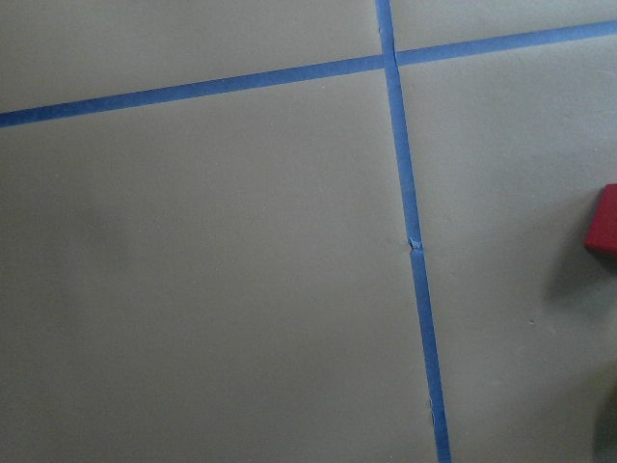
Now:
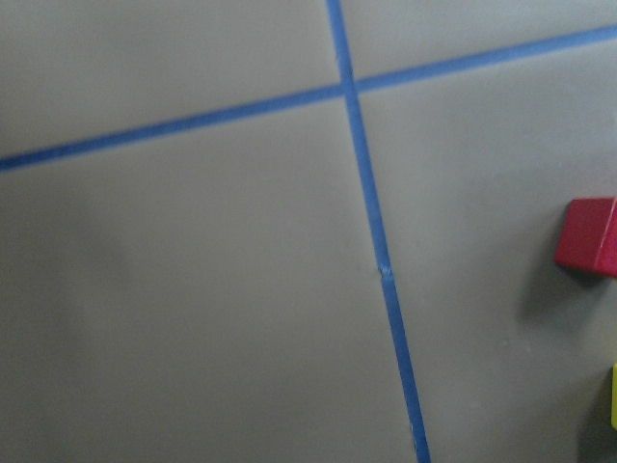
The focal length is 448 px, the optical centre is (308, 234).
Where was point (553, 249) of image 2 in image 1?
[584, 232]
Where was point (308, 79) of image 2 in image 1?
[350, 48]
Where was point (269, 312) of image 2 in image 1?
[297, 278]
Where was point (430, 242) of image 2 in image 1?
[462, 218]
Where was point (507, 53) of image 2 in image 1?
[550, 34]
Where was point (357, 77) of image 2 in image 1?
[398, 49]
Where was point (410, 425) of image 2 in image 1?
[430, 400]
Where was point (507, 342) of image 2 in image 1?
[532, 323]
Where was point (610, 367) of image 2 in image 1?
out of view
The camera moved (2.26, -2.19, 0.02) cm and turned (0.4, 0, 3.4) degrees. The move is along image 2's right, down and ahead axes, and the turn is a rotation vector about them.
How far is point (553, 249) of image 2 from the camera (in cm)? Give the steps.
Same point in image 1: (584, 232)
Lens distortion: small
Corrected for the turn = (584, 232) rotated by (-0.4, 0, -3.4) degrees = (583, 219)
Shift in x = 583 - 553 = 30 px
Pixels from centre = 583 - 308 = 275 px
Depth = (focal length * move right - pixels from centre * move ahead) / shift = (448 * 2.26 - 275 * 0.02) / 30 = (1012.48 - 5.5) / 30 = 1006.98 / 30 = 33.6 cm
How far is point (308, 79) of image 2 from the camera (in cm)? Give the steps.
Same point in image 1: (350, 48)
Lens distortion: small
Corrected for the turn = (350, 48) rotated by (-0.4, 0, -3.4) degrees = (339, 50)
Shift in x = 339 - 308 = 31 px
Pixels from centre = 339 - 308 = 31 px
Depth = (focal length * move right - pixels from centre * move ahead) / shift = (448 * 2.26 - 31 * 0.02) / 31 = (1012.48 - 0.62) / 31 = 1011.86 / 31 = 32.6 cm
